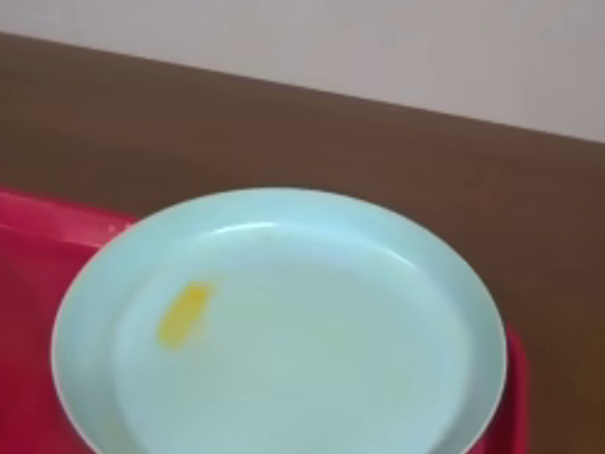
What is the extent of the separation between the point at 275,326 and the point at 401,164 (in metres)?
0.207

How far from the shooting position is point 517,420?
316 millimetres

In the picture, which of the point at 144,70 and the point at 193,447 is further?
the point at 144,70

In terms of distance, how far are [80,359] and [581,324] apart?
244 millimetres

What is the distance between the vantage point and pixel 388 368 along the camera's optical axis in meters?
0.352

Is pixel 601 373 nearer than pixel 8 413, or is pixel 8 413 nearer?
pixel 8 413

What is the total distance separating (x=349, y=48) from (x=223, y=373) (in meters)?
0.341

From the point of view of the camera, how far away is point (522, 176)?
541 millimetres

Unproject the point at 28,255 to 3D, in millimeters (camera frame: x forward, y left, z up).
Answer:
(415, 138, -14)

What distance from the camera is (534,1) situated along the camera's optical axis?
0.561 metres

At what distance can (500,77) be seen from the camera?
23.41 inches

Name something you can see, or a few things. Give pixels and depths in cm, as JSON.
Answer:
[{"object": "back plate", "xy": [280, 349], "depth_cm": 35.7}]

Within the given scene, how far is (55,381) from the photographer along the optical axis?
12.23 inches

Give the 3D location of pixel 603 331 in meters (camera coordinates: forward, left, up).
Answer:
(0.404, -0.154, -0.053)

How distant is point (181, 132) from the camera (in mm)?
551

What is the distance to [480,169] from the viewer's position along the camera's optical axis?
1.790 ft

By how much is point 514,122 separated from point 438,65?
0.245ft

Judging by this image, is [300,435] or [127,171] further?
[127,171]
